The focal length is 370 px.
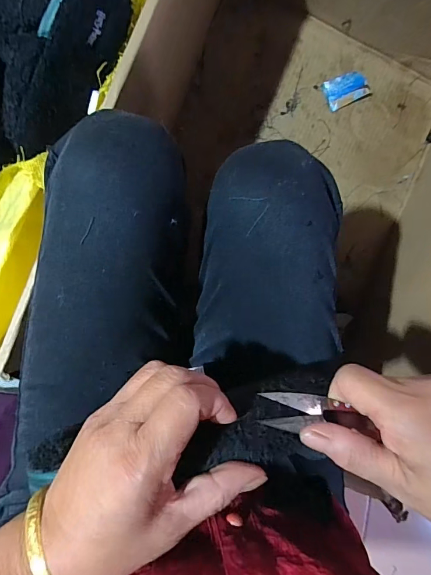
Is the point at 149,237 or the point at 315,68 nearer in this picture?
the point at 149,237

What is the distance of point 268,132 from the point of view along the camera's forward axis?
0.68 metres

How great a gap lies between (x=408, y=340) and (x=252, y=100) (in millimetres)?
487

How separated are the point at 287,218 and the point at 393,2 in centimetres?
50.7

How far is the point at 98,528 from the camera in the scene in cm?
17.3

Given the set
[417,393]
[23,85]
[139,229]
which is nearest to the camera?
[417,393]

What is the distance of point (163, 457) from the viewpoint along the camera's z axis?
0.571 ft

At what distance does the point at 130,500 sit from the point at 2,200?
0.38 metres

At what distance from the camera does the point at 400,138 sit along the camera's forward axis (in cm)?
70.7

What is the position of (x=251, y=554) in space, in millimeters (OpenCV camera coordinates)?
(20, 149, 208)

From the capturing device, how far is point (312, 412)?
0.722 ft

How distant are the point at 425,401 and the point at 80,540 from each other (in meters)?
0.18

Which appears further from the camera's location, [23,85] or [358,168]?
[358,168]

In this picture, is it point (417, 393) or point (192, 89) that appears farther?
point (192, 89)

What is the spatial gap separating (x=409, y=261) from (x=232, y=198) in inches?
17.03

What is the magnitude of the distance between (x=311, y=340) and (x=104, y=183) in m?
0.20

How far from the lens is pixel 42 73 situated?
369 mm

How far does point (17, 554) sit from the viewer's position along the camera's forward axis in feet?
0.61

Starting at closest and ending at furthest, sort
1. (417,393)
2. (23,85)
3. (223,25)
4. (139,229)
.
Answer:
(417,393)
(139,229)
(23,85)
(223,25)

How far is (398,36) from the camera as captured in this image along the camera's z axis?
2.000 feet

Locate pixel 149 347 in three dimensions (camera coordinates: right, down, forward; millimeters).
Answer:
(-55, 49, 309)

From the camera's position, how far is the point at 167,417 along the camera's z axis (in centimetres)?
18.1

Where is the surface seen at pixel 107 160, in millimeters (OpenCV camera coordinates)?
(-71, -84, 245)
